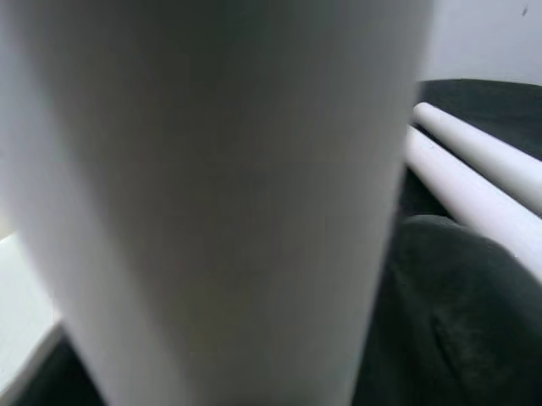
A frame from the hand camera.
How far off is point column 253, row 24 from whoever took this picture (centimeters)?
3.4 centimeters
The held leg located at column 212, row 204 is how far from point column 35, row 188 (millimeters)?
29 millimeters
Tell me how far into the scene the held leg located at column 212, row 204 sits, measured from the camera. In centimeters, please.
4.1 centimeters
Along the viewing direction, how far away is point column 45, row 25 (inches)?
1.5 inches
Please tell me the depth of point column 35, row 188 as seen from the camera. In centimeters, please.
5.0 centimeters
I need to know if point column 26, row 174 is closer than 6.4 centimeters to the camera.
yep
